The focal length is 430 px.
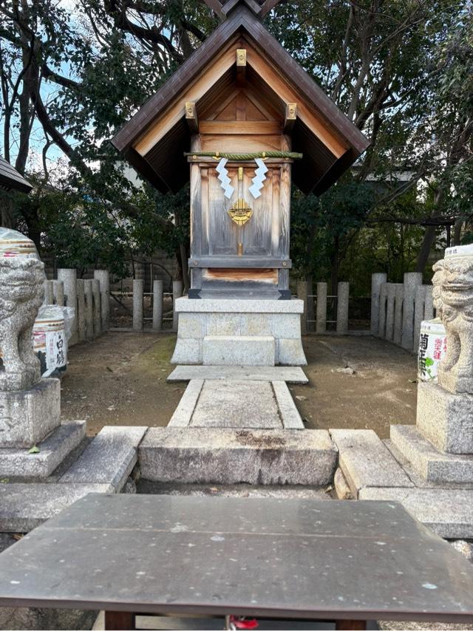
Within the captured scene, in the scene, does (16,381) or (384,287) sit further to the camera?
(384,287)

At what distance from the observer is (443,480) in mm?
2674

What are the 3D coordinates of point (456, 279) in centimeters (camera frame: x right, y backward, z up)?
(139, -274, 23)

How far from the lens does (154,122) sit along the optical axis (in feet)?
19.4

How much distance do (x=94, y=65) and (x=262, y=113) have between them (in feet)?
17.7

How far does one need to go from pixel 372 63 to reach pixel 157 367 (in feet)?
31.5

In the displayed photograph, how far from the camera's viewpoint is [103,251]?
385 inches

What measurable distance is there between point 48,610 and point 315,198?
8.81m

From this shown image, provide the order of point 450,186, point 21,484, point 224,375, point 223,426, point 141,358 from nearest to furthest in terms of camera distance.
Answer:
point 21,484
point 223,426
point 224,375
point 141,358
point 450,186

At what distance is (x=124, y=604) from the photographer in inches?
43.0

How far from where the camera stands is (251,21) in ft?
18.4

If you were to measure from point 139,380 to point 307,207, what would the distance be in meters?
5.74

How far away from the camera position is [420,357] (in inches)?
205

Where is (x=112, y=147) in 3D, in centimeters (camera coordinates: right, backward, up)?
(-275, -962, 374)

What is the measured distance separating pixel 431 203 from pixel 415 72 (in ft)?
13.9

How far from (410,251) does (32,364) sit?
46.3 ft

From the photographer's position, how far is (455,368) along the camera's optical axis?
282 cm

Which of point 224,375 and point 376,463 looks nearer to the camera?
point 376,463

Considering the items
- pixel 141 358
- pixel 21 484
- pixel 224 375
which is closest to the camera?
pixel 21 484

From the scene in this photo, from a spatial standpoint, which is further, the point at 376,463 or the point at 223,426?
the point at 223,426

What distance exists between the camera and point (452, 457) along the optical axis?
271 centimetres

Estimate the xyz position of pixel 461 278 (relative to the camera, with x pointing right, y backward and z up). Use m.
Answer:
(1.42, -2.72, 0.24)

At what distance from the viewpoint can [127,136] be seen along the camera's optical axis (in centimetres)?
572
